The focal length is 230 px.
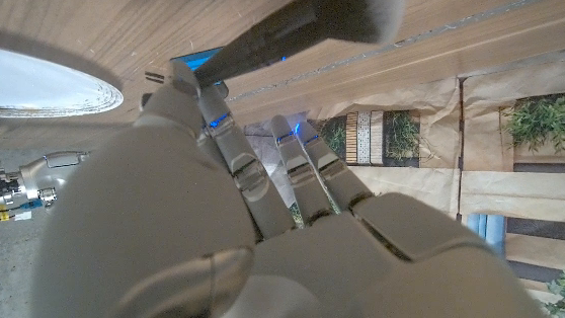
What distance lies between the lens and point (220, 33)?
228 mm

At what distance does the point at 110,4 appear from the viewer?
0.17 metres

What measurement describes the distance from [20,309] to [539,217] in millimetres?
1362

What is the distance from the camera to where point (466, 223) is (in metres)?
0.46

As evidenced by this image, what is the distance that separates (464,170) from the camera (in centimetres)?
46.3

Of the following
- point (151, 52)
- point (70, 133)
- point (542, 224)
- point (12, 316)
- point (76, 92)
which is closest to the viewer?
point (151, 52)

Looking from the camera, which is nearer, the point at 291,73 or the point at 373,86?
the point at 291,73

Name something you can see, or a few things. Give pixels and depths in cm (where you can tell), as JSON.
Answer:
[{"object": "brush", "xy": [296, 26]}, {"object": "plate", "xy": [31, 82], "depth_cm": 26.6}]

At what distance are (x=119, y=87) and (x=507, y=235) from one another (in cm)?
71.5

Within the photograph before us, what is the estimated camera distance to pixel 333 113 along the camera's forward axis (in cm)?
62.0

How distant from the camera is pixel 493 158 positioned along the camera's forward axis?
44.2 centimetres

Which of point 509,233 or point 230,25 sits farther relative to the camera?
point 509,233

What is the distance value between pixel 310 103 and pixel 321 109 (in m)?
0.07

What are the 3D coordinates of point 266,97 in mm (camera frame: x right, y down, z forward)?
(-33, -115, 477)

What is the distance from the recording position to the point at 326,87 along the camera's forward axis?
17.94 inches

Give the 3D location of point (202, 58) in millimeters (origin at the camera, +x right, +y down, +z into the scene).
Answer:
(-89, -102, 257)

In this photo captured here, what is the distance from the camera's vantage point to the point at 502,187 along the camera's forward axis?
435mm

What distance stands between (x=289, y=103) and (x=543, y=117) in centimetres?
47.2
